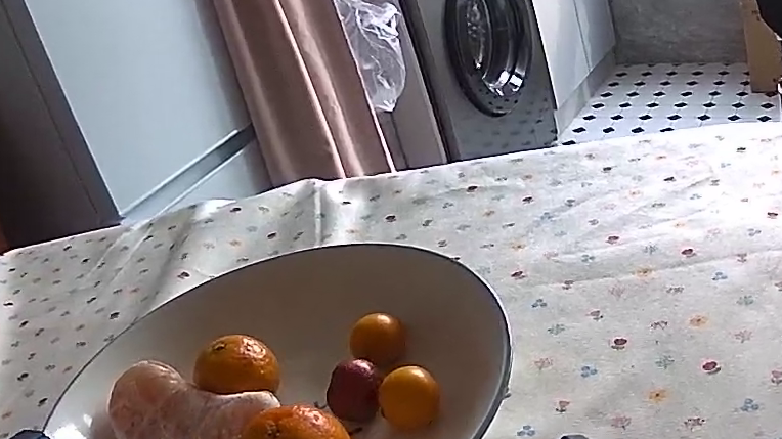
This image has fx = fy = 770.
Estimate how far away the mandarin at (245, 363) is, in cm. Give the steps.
Real span ≈ 3.7 cm
Edge pixels: (196, 363), (277, 363)
Apparent span = 277 − 196 = 81 px
Distance = focal length × real span / apparent span = 770 × 3.7 / 81 = 35.2 cm
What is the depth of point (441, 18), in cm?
173.2
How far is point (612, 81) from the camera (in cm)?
252.5
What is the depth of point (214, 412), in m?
0.319
